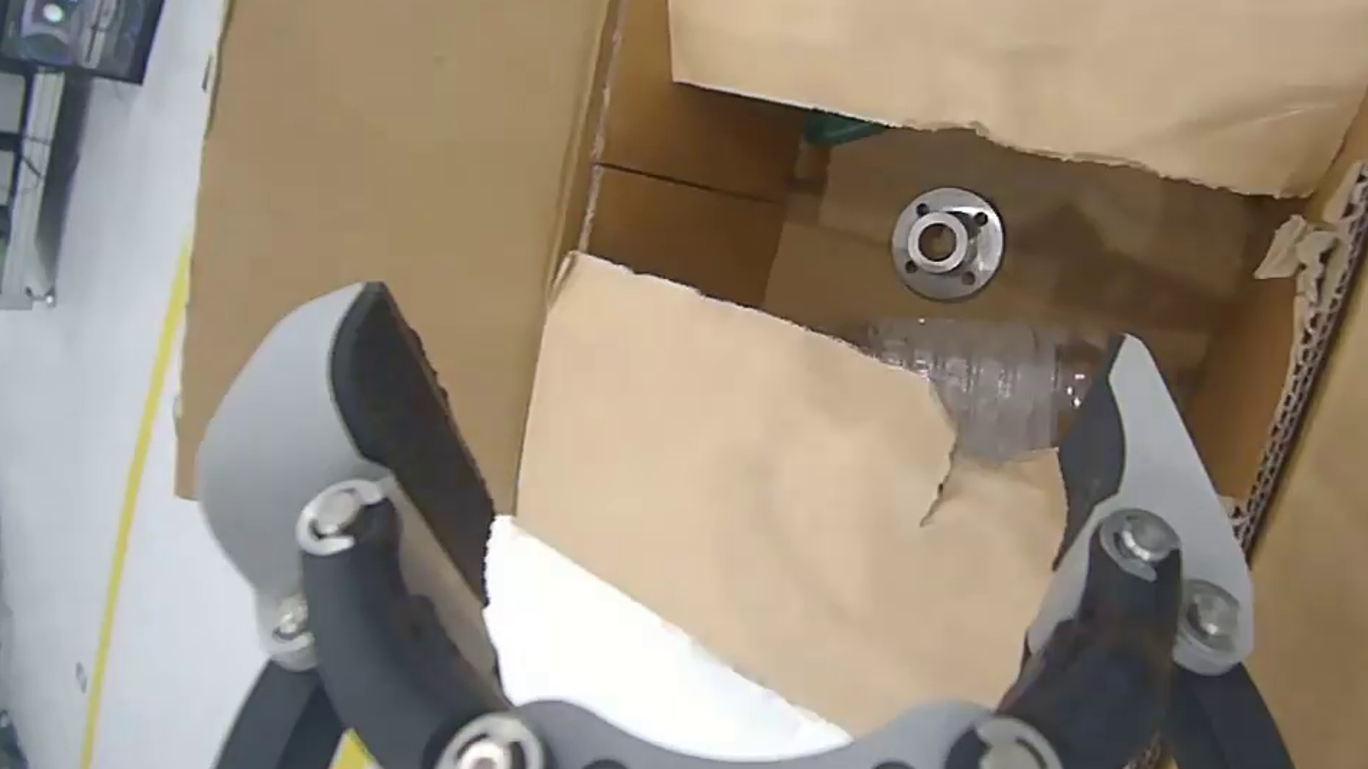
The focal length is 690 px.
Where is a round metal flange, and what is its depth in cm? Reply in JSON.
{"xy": [949, 242], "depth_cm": 35.3}
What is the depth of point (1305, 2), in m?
0.156
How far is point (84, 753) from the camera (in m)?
2.785
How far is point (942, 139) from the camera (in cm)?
35.4
